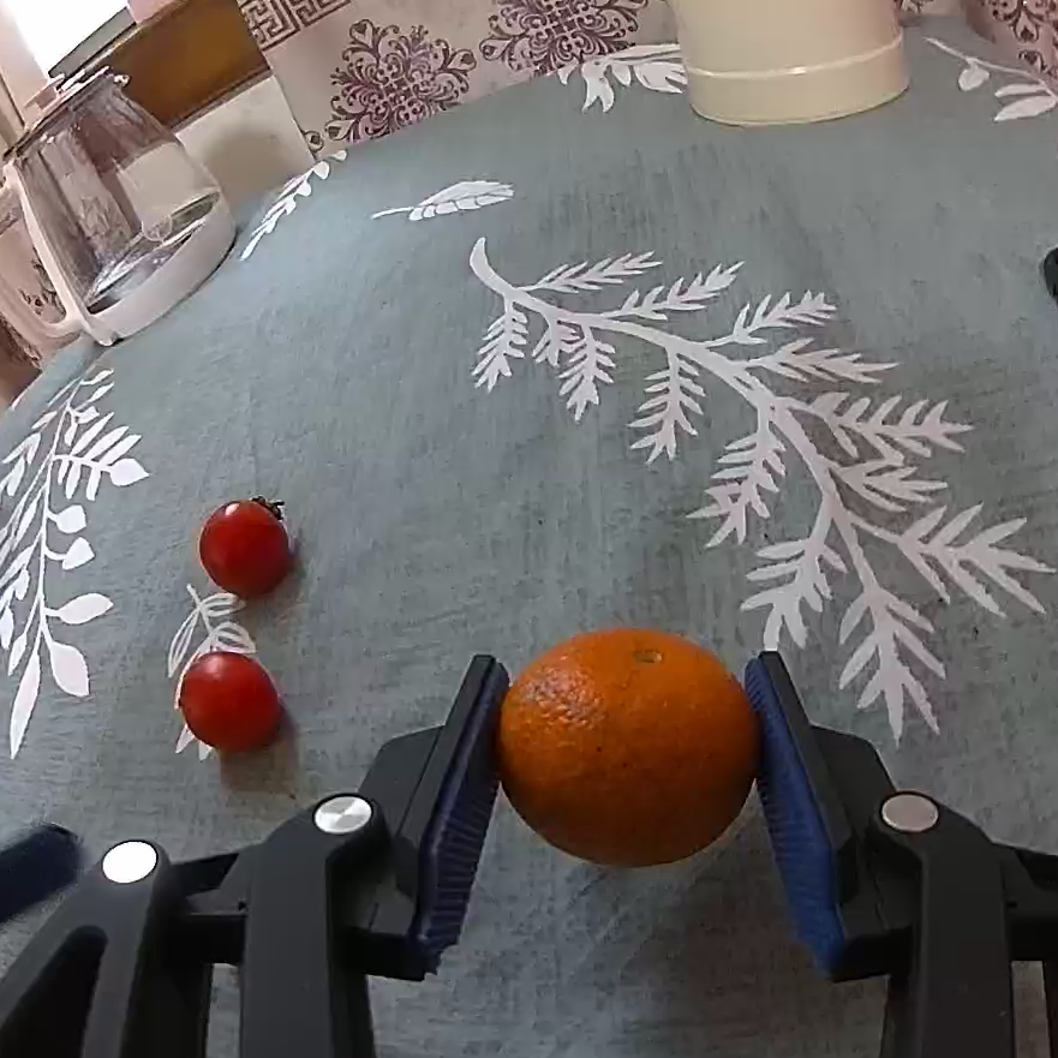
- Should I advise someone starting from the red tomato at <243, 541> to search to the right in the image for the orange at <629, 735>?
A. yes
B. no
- A
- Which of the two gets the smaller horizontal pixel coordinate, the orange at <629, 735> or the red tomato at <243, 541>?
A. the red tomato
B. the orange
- A
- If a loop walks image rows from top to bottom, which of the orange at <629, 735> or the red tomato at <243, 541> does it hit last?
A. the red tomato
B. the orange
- B
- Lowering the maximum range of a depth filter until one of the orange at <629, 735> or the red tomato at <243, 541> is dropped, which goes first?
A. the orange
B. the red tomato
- B
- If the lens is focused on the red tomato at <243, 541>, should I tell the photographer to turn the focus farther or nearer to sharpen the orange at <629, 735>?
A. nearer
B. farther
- A
